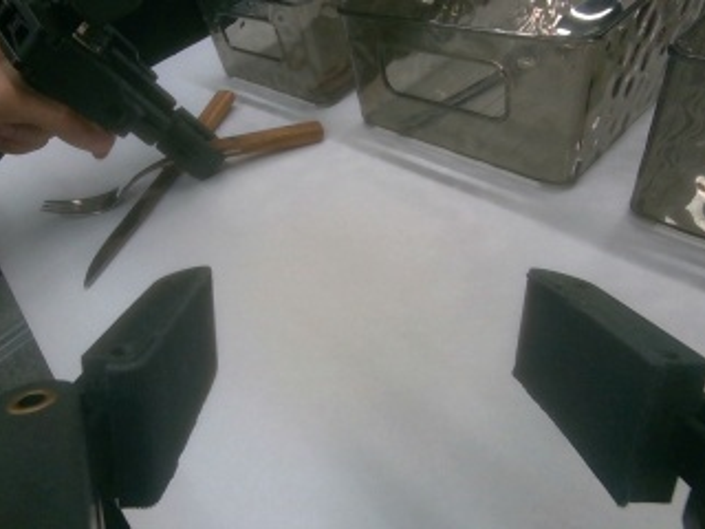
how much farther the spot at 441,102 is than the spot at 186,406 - 18.8 centimetres
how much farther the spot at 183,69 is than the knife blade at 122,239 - 18.1 centimetres
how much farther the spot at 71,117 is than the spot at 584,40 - 6.7 centimetres
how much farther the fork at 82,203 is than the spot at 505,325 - 13.2 centimetres
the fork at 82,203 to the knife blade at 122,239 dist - 6.8 centimetres
